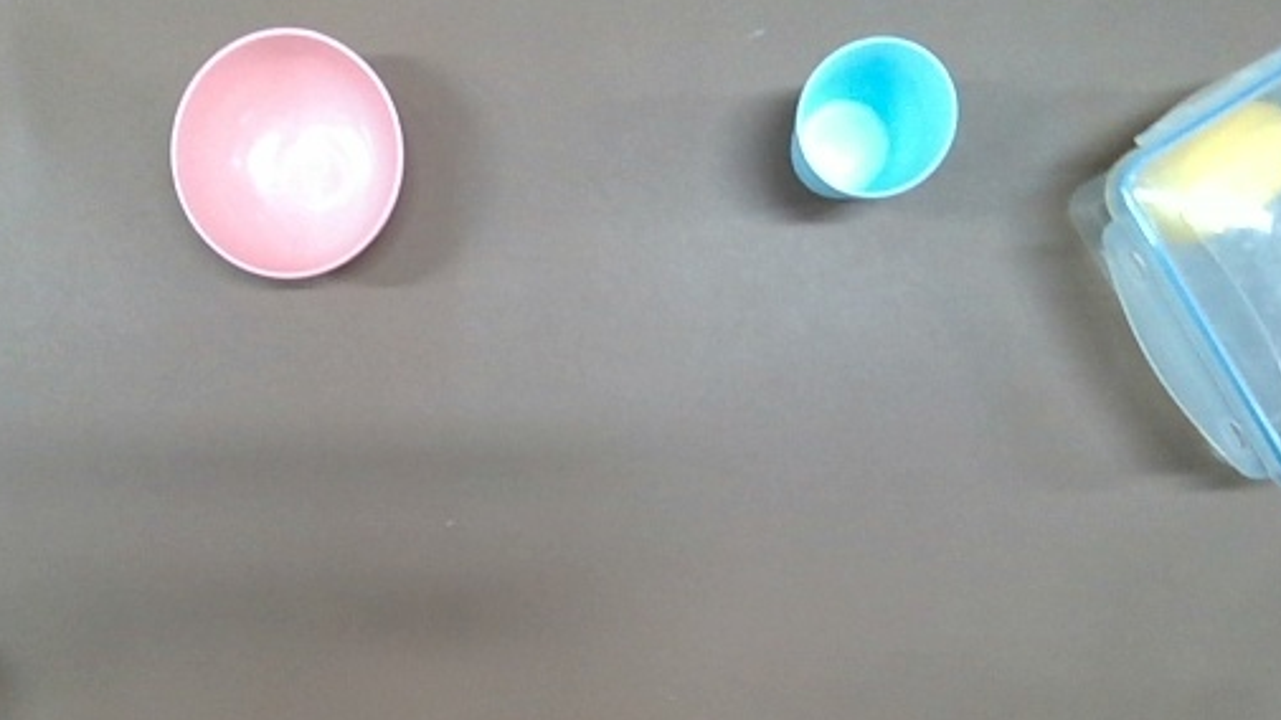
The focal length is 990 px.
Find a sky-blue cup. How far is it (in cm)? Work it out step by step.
Position in the image: (873, 125)
Endpoints: (875, 39), (875, 196)
Apparent size = 196 − 39 = 157 px
True size ≈ 8.5 cm
Depth = focal length × true size ÷ apparent size = 990 × 8.5 ÷ 157 = 53.6 cm
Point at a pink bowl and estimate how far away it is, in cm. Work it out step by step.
Position in the image: (287, 138)
Endpoints: (287, 29), (287, 277)
Apparent size = 277 − 29 = 248 px
True size ≈ 14.0 cm
Depth = focal length × true size ÷ apparent size = 990 × 14.0 ÷ 248 = 55.9 cm
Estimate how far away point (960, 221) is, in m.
0.566
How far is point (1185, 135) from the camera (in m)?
0.482
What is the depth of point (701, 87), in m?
0.571
